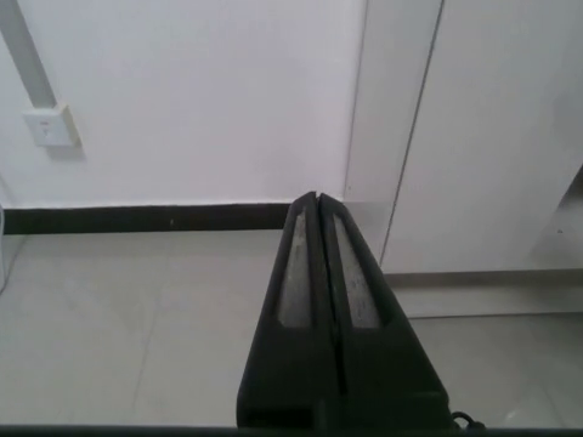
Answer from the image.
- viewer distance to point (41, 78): 0.711 m.
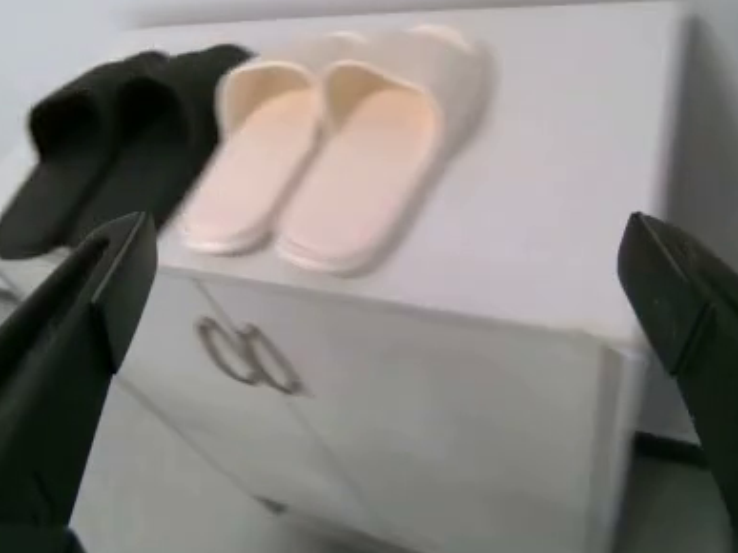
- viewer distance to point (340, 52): 0.458 m.
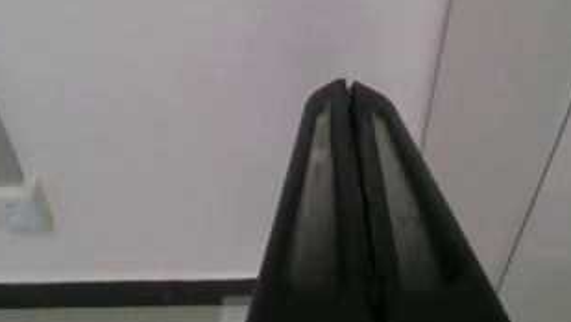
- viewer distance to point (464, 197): 0.690 m.
